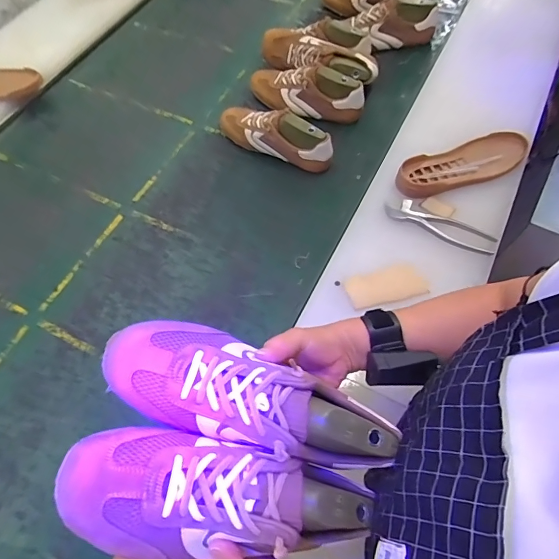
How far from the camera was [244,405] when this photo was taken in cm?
33.8

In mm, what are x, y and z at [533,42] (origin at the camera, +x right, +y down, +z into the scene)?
(654, -611, 1061)

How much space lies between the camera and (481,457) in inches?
10.14

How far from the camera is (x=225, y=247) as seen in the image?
2.586ft

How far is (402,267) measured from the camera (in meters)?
0.672

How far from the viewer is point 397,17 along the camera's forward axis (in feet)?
3.266

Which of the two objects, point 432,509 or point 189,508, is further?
point 189,508

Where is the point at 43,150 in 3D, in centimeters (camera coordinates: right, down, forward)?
(-54.6, -30.0, 95.4)

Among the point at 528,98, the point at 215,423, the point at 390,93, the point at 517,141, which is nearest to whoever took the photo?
the point at 215,423

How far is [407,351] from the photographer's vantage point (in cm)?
41.8

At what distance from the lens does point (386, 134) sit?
0.943 metres

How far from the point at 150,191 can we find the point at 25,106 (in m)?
0.439

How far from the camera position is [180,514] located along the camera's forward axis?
300 millimetres

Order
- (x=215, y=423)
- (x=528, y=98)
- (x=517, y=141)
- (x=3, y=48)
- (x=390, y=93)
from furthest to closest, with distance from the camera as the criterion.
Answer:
(x=3, y=48), (x=528, y=98), (x=390, y=93), (x=517, y=141), (x=215, y=423)

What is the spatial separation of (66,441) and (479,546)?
1.996ft

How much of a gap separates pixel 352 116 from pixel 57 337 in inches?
29.38

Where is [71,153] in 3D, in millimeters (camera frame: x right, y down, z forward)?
(-482, -292, 952)

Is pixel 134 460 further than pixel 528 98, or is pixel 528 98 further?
pixel 528 98

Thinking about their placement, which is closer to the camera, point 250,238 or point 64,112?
point 250,238

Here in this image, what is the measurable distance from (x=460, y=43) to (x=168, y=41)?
80.1 centimetres

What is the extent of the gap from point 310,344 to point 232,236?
1.448 feet

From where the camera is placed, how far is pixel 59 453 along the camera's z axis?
62.5cm

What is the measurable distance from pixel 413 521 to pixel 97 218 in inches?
31.05
